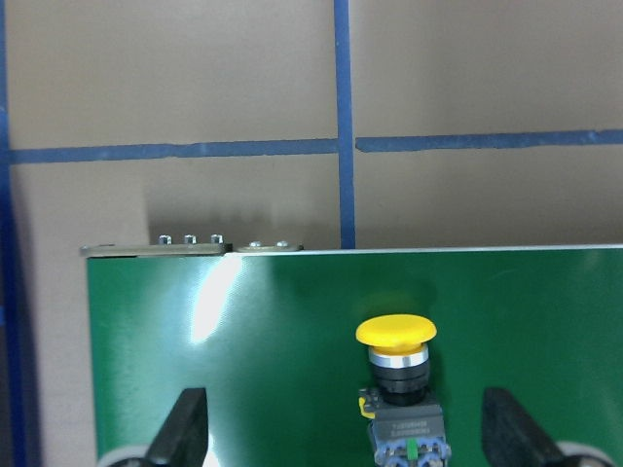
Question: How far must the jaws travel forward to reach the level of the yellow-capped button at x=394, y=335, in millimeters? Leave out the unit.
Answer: 74

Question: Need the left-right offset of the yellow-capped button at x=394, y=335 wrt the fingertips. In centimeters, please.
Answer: right by 2.9

